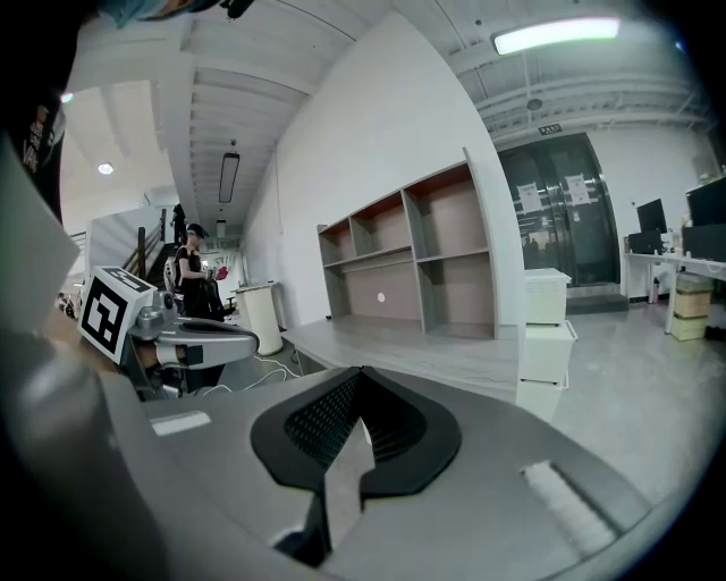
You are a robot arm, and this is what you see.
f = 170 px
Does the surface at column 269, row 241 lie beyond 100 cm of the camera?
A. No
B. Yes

B.

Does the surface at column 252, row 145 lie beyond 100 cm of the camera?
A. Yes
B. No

A.

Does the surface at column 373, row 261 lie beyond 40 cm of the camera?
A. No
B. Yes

B.

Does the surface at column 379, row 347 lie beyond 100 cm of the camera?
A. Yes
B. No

B.

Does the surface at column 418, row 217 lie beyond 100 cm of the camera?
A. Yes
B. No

B.

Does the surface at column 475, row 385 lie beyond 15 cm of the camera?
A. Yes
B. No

A.

